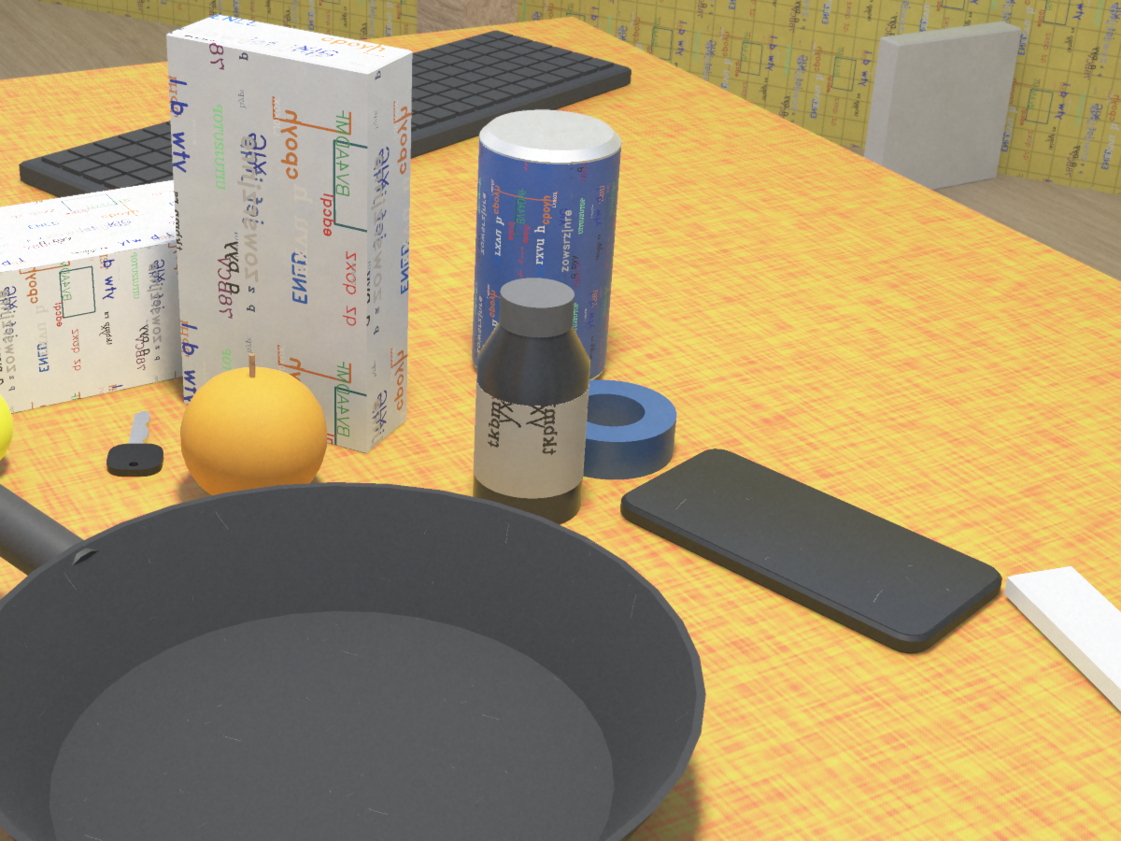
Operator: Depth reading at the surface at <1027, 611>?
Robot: 28.1 inches
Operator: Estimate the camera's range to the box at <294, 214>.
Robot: 30.2 inches
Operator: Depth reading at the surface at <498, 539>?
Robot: 26.8 inches
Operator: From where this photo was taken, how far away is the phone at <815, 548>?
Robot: 29.1 inches
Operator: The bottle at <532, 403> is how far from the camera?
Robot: 28.7 inches
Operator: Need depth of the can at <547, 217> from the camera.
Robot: 32.4 inches
